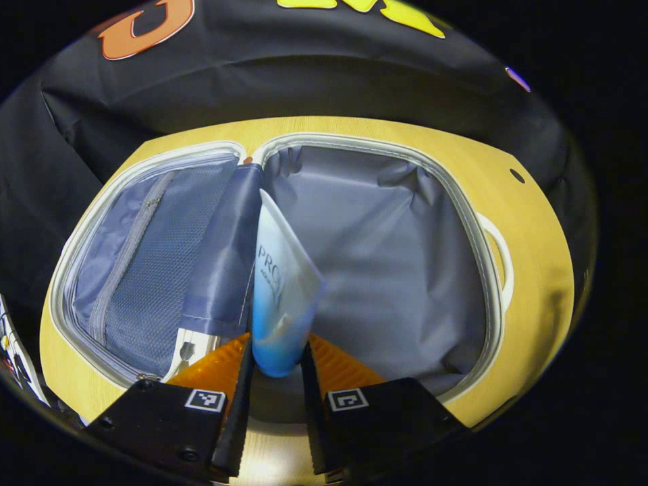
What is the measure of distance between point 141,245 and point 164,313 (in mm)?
91

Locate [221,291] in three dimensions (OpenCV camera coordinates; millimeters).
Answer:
(-62, 34, 118)

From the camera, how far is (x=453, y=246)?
0.589 feet

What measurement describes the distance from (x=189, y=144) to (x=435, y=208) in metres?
0.458

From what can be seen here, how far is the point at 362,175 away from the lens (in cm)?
25.3

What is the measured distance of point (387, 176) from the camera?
248 millimetres

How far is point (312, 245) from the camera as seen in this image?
0.210m

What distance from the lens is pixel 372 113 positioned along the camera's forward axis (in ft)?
1.306

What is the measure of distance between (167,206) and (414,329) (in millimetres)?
288

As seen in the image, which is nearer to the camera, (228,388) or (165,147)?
(228,388)

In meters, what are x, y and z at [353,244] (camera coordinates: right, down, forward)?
(0.030, 0.002, 0.215)

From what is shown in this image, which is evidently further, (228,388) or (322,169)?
(322,169)

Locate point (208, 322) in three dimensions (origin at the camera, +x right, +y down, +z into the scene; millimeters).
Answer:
(-65, 54, 104)

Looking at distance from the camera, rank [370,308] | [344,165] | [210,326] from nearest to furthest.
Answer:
1. [210,326]
2. [370,308]
3. [344,165]

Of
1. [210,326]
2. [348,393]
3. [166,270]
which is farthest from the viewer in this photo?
[166,270]

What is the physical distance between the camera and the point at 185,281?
137 mm

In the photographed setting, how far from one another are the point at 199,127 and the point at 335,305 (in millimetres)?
519

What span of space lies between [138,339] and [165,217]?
140mm

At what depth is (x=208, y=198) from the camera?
0.187 m

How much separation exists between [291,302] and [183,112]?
53.6 centimetres

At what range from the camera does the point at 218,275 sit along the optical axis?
4.84 inches

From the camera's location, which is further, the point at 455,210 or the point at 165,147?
the point at 165,147

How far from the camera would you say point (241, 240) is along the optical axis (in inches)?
5.64
